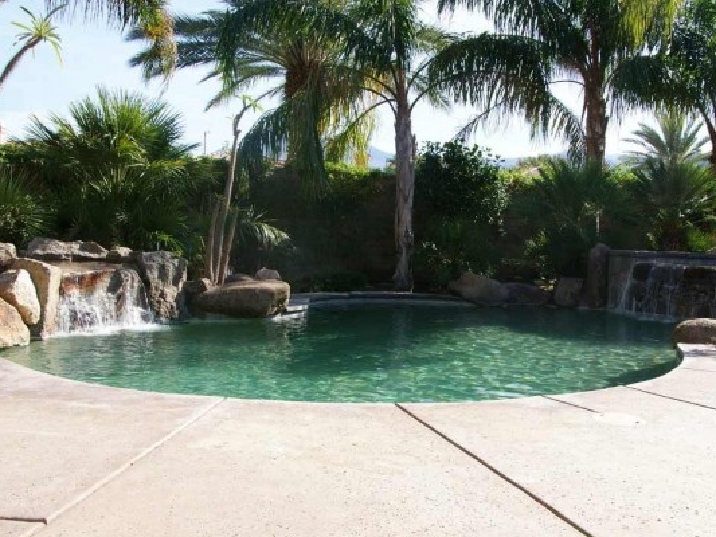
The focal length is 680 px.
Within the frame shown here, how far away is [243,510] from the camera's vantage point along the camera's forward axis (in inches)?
113

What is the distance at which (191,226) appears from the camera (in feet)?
47.5

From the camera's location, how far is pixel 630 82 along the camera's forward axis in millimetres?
16530

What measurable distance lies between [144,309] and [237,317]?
1555mm

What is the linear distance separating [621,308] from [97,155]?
11221mm

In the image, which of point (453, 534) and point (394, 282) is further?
point (394, 282)

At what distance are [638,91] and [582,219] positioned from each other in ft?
11.7

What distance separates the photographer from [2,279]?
8.79 m

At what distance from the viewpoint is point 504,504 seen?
2972 mm

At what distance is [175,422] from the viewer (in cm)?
412

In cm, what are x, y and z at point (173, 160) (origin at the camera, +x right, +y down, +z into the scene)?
(-385, -226, 1437)

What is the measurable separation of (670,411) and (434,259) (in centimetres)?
1218

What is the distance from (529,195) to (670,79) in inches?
176

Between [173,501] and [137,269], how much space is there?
9117 mm

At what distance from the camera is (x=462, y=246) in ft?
54.5

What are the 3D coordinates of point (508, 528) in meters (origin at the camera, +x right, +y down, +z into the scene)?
(0.61, 1.05, 2.74)

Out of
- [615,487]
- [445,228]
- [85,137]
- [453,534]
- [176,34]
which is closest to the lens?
[453,534]

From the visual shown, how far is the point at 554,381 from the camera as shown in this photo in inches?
268

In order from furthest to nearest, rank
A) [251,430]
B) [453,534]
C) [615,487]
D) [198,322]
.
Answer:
1. [198,322]
2. [251,430]
3. [615,487]
4. [453,534]

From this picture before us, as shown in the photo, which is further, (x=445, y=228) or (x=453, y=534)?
(x=445, y=228)

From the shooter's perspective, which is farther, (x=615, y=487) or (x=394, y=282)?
(x=394, y=282)

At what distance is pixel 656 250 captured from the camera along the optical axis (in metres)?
16.5

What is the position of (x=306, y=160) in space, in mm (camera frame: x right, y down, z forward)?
(-1144, -2428, 15325)
